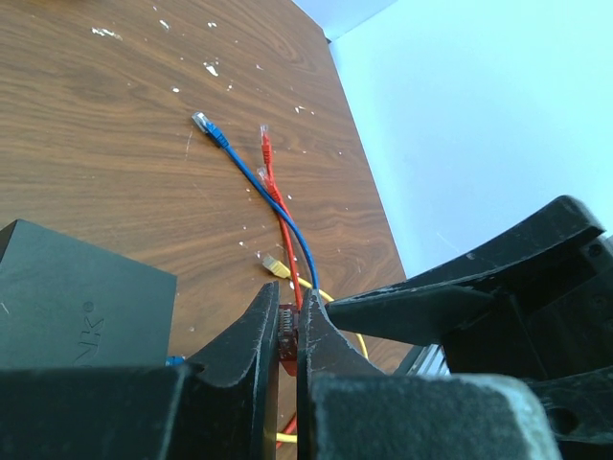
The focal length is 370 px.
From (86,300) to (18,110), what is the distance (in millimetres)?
128

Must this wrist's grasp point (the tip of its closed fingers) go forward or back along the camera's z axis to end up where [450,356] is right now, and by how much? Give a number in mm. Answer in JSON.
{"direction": "forward", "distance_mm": 50}

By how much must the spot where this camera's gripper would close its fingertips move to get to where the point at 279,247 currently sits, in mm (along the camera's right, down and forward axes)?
(-29, -8, 271)

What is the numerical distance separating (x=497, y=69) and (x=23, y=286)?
2.727 feet

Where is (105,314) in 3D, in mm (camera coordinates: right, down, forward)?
(-116, 46, 208)

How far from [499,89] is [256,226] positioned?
2.018ft

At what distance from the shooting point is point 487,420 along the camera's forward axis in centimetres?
3.1

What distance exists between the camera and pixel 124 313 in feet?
0.71

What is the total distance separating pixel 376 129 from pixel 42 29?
2.283ft

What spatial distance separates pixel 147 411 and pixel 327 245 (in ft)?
1.59

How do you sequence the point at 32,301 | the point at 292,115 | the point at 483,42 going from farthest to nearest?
the point at 483,42 > the point at 292,115 > the point at 32,301

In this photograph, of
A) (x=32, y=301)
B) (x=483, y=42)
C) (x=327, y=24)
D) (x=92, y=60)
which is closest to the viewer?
(x=32, y=301)

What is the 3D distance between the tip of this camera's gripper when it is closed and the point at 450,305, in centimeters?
7.8

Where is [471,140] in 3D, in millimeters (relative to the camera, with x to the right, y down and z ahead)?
(327, -191, 764)

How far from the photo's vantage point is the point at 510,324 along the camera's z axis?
0.17 metres

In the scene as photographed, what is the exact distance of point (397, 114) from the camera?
836mm

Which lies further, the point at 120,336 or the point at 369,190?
the point at 369,190

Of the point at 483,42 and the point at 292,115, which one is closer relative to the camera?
the point at 292,115

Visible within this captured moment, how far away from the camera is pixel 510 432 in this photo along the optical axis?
3.0 centimetres

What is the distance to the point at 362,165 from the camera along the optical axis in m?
0.77

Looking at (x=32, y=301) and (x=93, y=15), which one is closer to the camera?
(x=32, y=301)

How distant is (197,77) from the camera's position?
39.0cm

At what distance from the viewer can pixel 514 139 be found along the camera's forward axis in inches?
28.60

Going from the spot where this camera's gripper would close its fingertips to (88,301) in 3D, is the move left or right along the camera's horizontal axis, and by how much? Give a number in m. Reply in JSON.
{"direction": "left", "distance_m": 0.114}

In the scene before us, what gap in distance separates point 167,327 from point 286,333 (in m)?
0.15

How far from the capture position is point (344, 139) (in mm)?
726

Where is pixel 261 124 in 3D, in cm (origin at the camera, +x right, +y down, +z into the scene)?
(-6.5, -13.8, 47.2)
